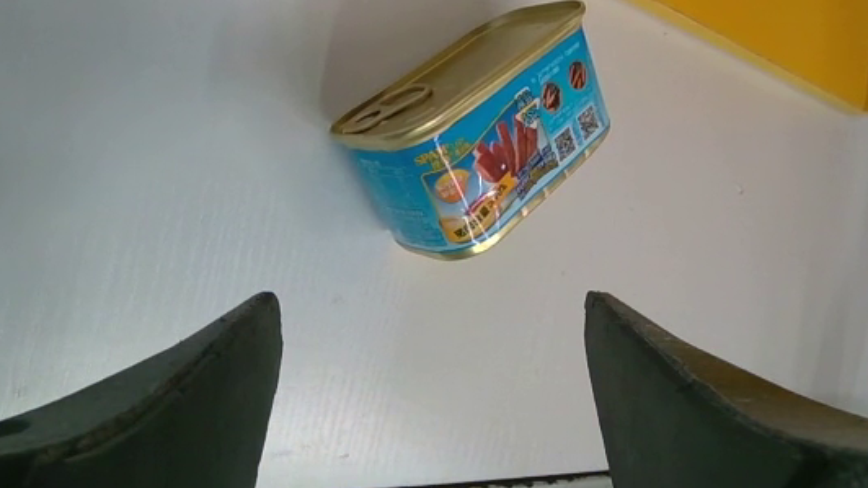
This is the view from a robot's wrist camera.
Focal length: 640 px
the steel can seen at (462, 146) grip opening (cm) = 9
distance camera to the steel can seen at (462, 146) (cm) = 20
